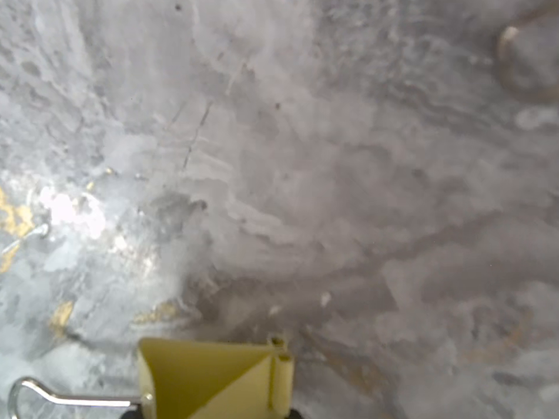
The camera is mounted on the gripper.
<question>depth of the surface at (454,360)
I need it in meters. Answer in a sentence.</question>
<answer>I'd say 0.104 m.</answer>
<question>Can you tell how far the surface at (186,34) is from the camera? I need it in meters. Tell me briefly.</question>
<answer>Approximately 0.078 m.</answer>
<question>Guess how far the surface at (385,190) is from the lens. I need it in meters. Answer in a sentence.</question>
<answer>The surface at (385,190) sits about 0.090 m away.</answer>
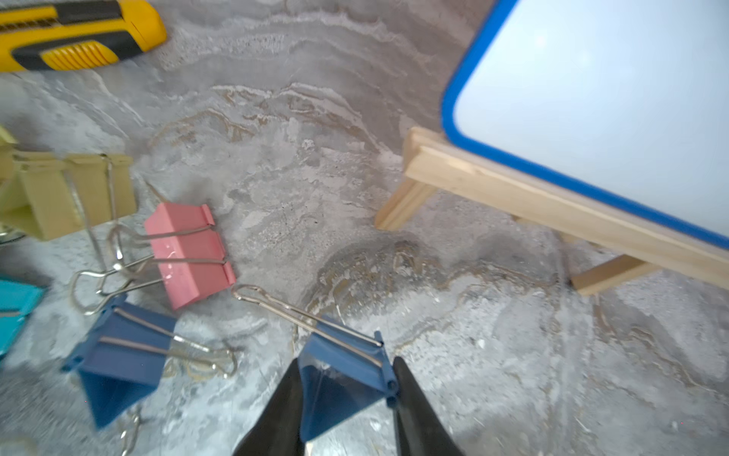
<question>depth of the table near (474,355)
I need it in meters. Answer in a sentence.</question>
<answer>I'd say 0.191 m.</answer>
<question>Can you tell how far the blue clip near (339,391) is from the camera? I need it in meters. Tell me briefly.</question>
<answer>Approximately 0.081 m.</answer>
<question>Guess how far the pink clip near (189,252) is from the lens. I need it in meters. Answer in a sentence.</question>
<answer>The pink clip near (189,252) sits about 0.140 m away.</answer>
